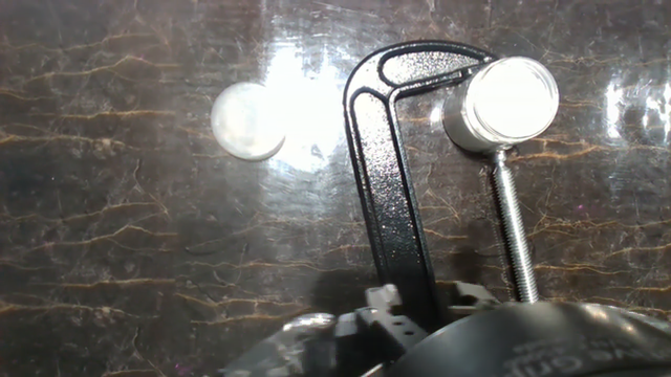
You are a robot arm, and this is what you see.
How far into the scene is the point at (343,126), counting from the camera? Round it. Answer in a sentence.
It's roughly 17 in from the lens.
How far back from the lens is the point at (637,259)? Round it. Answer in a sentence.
It's roughly 17 in from the lens.
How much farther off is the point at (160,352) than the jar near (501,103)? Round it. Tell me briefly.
Around 3 in, I think.
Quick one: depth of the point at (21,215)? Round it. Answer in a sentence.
The camera is 16 in from the point at (21,215).
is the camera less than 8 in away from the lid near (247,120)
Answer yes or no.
No.
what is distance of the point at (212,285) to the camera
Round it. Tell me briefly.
About 17 in from the camera.
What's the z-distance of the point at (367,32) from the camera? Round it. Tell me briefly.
Looks like 17 in.
